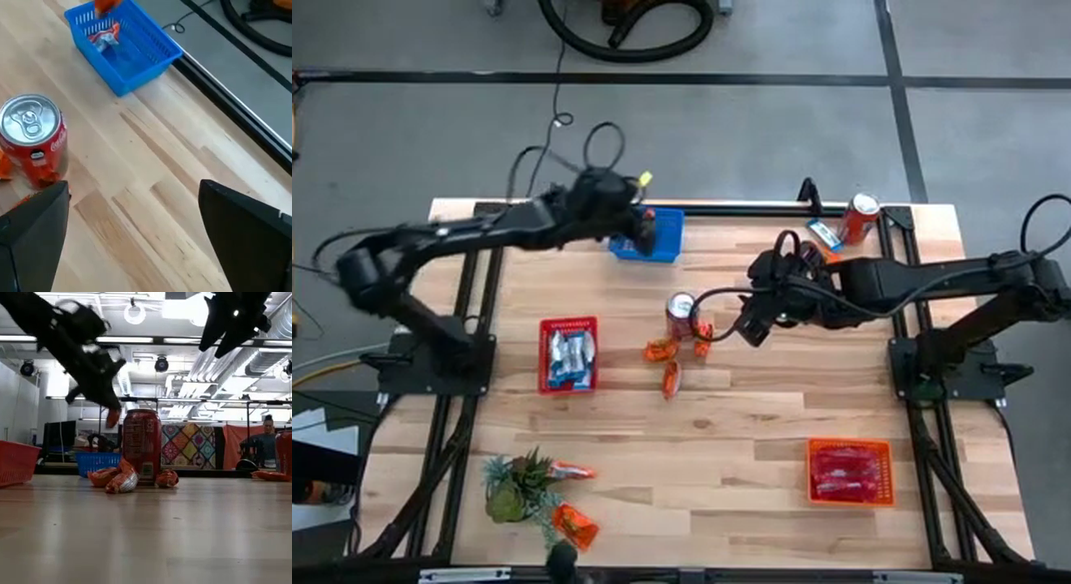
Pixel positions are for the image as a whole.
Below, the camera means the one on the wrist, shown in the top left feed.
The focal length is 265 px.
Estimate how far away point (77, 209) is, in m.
0.328
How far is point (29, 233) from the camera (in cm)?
6.6
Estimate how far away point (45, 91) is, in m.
0.394
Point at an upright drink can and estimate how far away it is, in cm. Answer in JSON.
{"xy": [31, 139], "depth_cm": 22.7}
